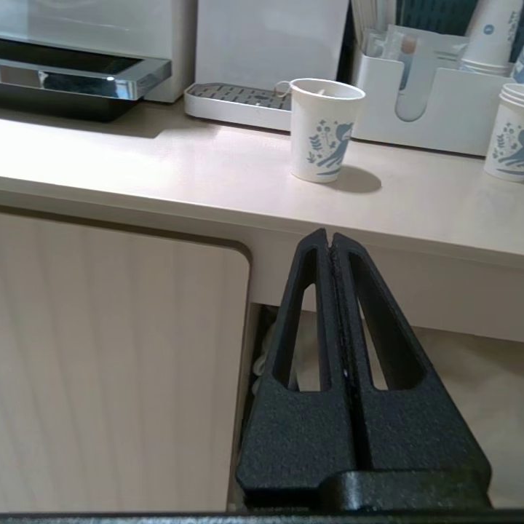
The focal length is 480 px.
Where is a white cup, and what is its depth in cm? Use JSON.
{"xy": [325, 99], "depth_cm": 43.5}
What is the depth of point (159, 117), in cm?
59.8
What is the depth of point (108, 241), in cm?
43.8
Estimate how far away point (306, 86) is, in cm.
48.5
